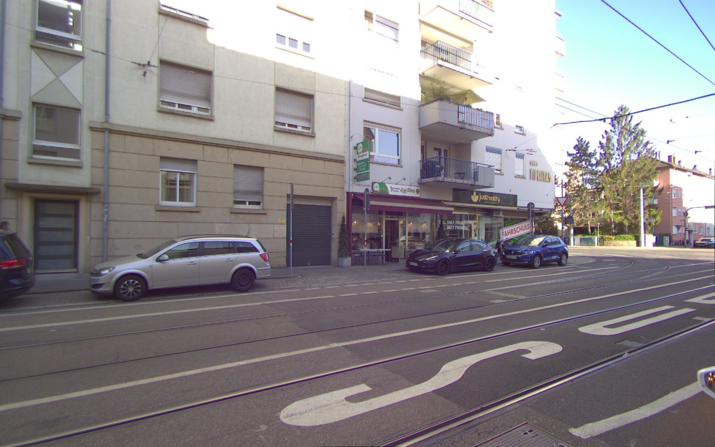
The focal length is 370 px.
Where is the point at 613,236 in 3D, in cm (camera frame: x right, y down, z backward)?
(3718, 149, -5376)

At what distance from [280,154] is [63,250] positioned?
7.83 meters

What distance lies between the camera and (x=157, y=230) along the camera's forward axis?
493 inches

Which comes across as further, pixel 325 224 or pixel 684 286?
pixel 325 224

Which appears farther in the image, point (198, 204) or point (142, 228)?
point (198, 204)

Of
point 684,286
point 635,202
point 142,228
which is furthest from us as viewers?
point 635,202

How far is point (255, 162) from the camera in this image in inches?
567

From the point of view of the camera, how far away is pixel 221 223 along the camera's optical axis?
13690 mm

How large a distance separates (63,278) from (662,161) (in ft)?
244

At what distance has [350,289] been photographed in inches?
391

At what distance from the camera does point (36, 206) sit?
441 inches

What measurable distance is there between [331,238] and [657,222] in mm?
64342

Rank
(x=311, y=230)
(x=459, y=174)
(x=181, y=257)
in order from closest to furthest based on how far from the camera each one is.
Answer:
1. (x=181, y=257)
2. (x=311, y=230)
3. (x=459, y=174)

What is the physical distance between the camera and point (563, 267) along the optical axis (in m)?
16.0

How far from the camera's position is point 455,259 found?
49.2 feet

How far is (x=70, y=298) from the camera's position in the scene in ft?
28.1

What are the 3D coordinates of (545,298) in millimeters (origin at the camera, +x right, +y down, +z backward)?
(4126, 1562, -8182)

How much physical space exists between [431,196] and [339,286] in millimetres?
10724

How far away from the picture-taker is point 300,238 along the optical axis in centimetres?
1583

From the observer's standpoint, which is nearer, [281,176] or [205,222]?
[205,222]

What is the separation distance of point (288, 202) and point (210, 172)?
10.3 ft

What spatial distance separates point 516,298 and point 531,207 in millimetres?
18881

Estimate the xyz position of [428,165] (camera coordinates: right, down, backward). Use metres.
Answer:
(3.43, -2.89, -18.33)
